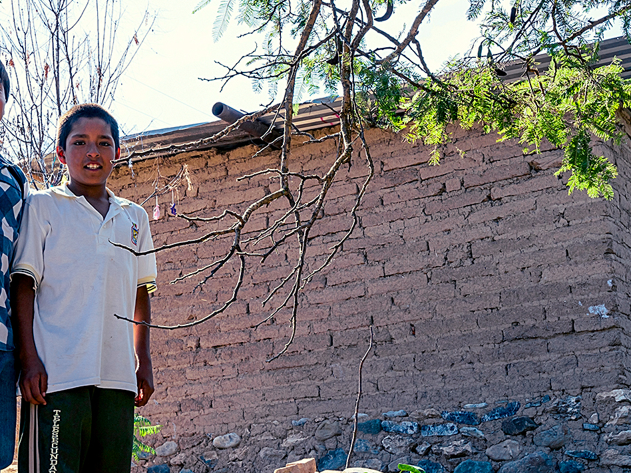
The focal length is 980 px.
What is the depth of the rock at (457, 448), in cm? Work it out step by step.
Edge pixels: (433, 451), (471, 443)
Physical span ~ 21.9 cm
Apparent span = sqrt((471 - 433)**2 + (451 - 443)**2) = 39 px
Distance = focal length * physical span / apparent span = 980 * 21.9 / 39 = 550.3 cm
